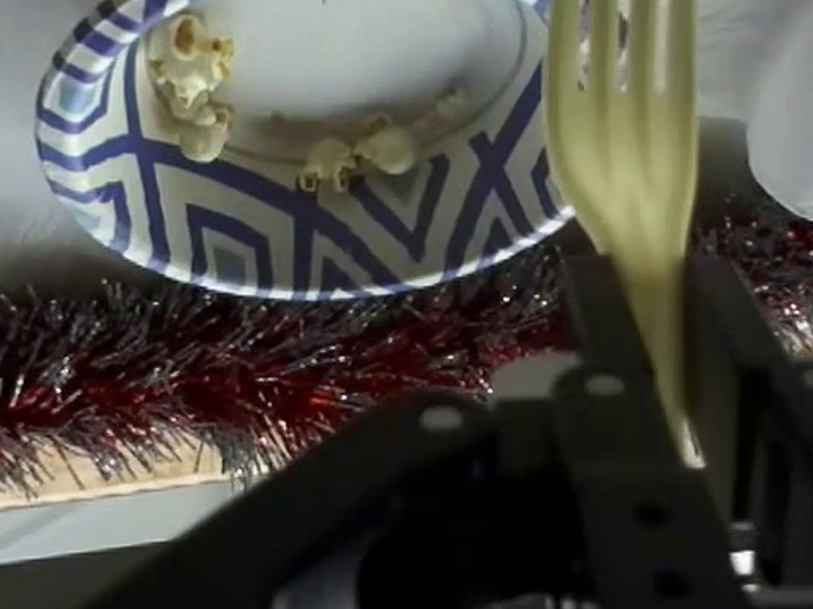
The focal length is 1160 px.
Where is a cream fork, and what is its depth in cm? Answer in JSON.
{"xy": [623, 110], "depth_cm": 16.9}
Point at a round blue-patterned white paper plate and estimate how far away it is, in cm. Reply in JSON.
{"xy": [377, 11], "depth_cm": 30.0}
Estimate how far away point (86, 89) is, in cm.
25.9
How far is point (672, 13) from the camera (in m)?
0.170
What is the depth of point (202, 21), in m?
0.288
